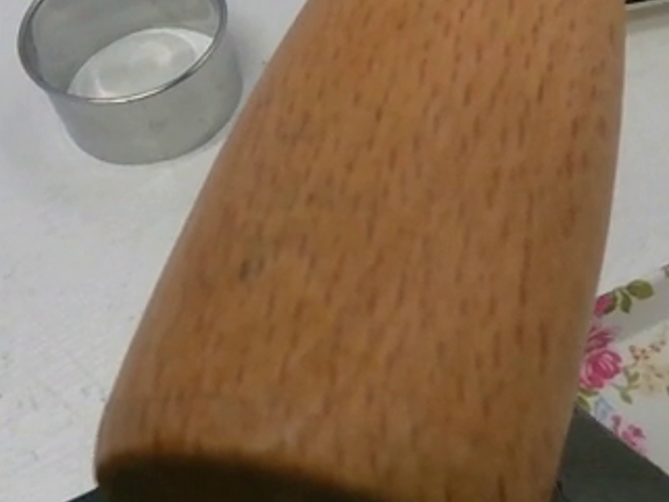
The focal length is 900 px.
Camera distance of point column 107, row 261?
Roughly 31.0 cm from the viewpoint.
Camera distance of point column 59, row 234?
Roughly 31.7 cm from the viewpoint.
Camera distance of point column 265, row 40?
Roughly 35.3 cm from the viewpoint.
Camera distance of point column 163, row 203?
Roughly 32.0 cm from the viewpoint.
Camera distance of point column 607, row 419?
Roughly 25.7 cm from the viewpoint.
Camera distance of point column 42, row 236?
Roughly 31.8 cm from the viewpoint.
